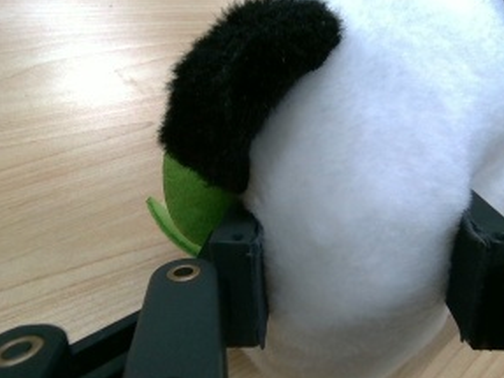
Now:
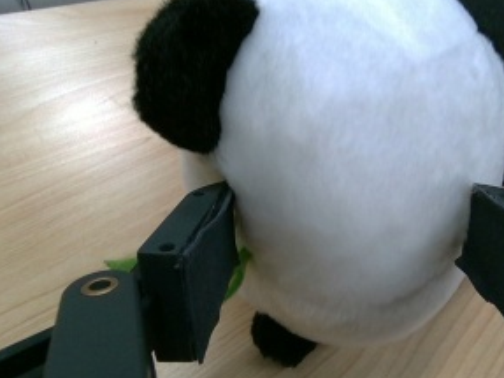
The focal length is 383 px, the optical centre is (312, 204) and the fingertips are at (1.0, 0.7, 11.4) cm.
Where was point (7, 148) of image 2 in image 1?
out of view
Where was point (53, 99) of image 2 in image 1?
[52, 62]
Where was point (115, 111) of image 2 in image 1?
[118, 87]
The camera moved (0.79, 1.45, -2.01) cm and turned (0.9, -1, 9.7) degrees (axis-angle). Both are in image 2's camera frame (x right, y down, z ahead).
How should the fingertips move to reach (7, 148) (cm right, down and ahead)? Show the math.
Same point in image 1: out of view, so can't triangulate
Depth ≈ 21.1 cm
Right of the camera ≈ -17.0 cm
Down from the camera ≈ -3.1 cm
From the fingertips = (right, down, depth) - fingertips = (-17.0, -3.1, 21.1) - (1.0, 0.7, 11.4) = (-18.0, -3.8, 9.7) cm
Is that point where the fingertips would close? no
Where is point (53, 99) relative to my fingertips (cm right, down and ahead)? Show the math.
Same point in image 1: (52, 62)
Lens distortion: small
With the camera's turn undone = (52, 62) rotated by (-0.9, 1, -9.7) degrees = (44, 115)
Shift in y = 115 - 99 = 16 px
Pixels from centre = 115 - 204 = -89 px
Depth = (focal length · move down - pixels from centre · move ahead) / shift = (383 · 1.45 - (-89) · (-2.01)) / 16 = (555.35 - 178.89) / 16 = 376.46 / 16 = 23.5 cm
Right of the camera ≈ -16.1 cm
Down from the camera ≈ -6.5 cm
From the fingertips = (right, down, depth) - fingertips = (-16.1, -6.5, 23.5) - (1.0, 0.7, 11.4) = (-17.1, -7.2, 12.1) cm
Is that point where the fingertips would close? no
